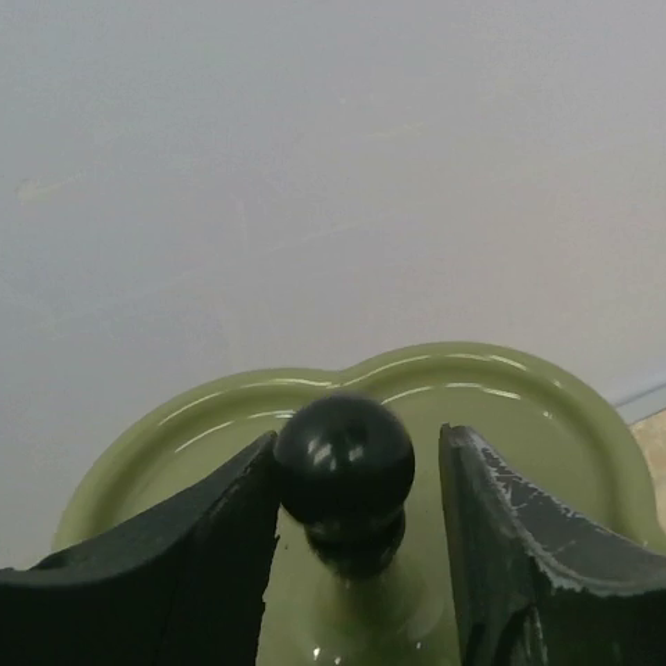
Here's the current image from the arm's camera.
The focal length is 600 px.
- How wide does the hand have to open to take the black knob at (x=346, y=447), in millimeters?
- Maybe 26 mm.
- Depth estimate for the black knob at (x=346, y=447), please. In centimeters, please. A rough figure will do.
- Somewhere near 12 cm.
